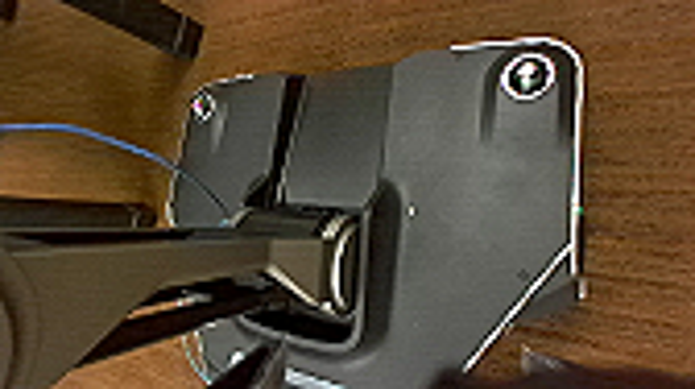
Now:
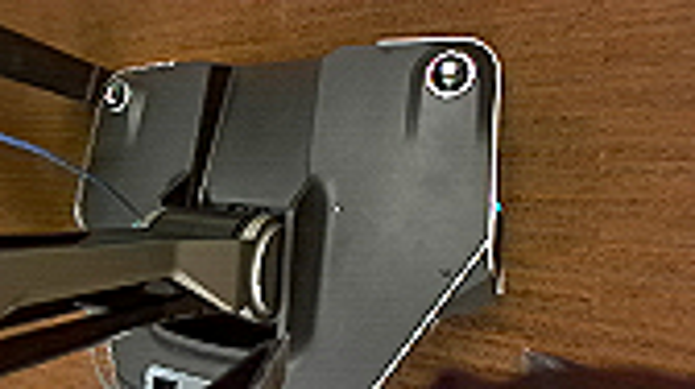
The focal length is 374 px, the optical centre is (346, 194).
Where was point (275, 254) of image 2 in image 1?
[352, 253]
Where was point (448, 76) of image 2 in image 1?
[526, 79]
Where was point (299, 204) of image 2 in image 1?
[374, 206]
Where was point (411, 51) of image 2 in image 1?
[486, 55]
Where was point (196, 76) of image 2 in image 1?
[273, 87]
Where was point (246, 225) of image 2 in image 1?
[324, 226]
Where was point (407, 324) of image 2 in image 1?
[482, 328]
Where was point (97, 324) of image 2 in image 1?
[207, 310]
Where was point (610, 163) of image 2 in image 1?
out of view
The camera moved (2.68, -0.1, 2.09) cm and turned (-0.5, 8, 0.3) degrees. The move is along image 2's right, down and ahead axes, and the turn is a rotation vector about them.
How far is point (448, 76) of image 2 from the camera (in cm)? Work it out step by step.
Same point in image 1: (526, 79)
Lens distortion: small
Corrected for the turn = (526, 79) rotated by (0.5, -8, -0.3) degrees = (465, 81)
Parallax in x = 465 − 448 = 17 px
Pixels from centre = 465 − 346 = 119 px
Depth = (focal length × move right − pixels from centre × move ahead) ÷ parallax = (374 × 2.68 − 119 × 2.09) ÷ 17 = (1002.32 − 248.71) ÷ 17 = 753.61 ÷ 17 = 44.3 cm
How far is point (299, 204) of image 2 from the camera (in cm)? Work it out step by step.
Same point in image 1: (374, 206)
Lens distortion: small
Corrected for the turn = (374, 206) rotated by (0.5, -8, -0.3) degrees = (322, 203)
Parallax in x = 322 − 299 = 23 px
Pixels from centre = 322 − 346 = -24 px
Depth = (focal length × move right − pixels from centre × move ahead) ÷ parallax = (374 × 2.68 − (-24) × 2.09) ÷ 23 = (1002.32 − (-50.16)) ÷ 23 = 1052.48 ÷ 23 = 45.8 cm
